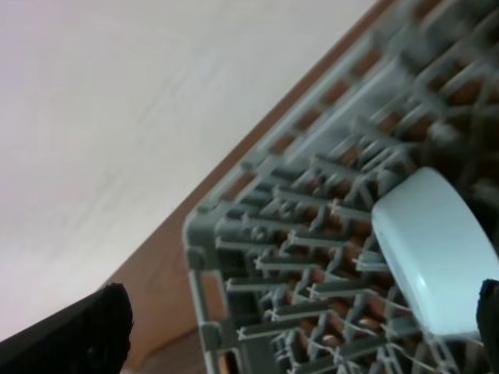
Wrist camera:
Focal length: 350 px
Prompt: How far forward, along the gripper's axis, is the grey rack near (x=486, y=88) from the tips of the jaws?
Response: 23.4 cm.

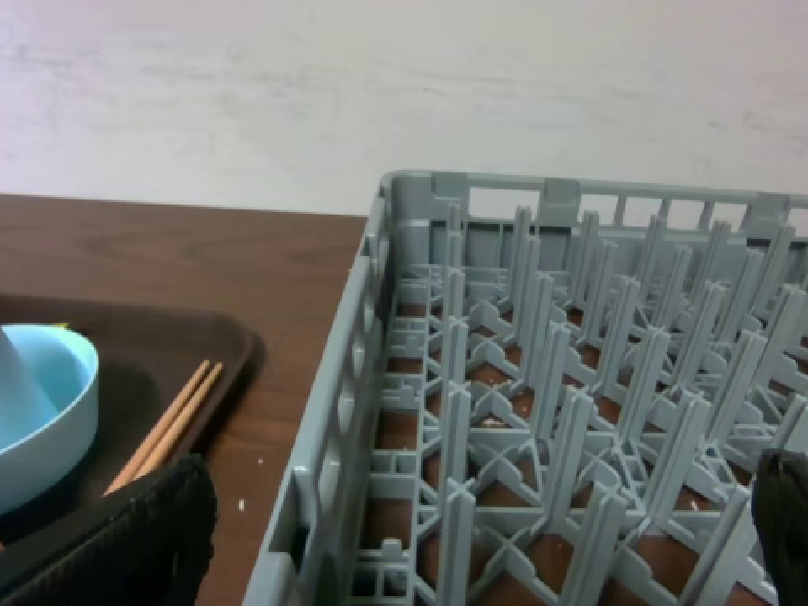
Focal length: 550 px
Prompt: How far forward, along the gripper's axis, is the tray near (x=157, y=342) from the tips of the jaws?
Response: 26.6 cm.

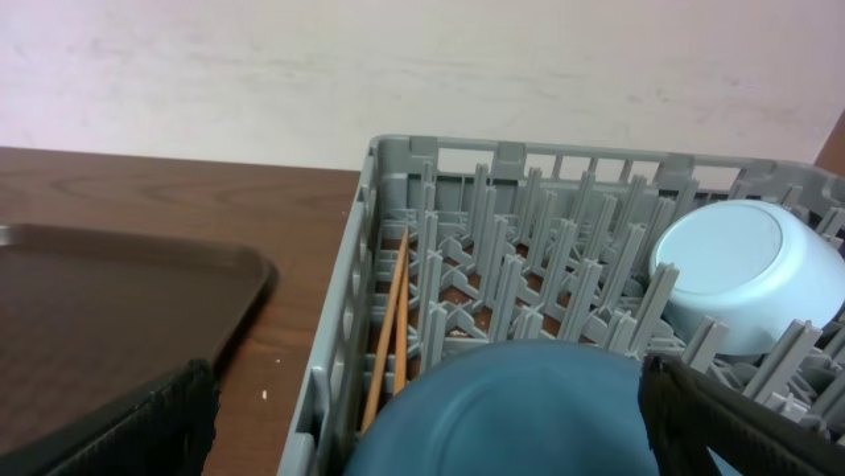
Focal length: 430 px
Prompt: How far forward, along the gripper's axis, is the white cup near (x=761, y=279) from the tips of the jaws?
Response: 16.7 cm.

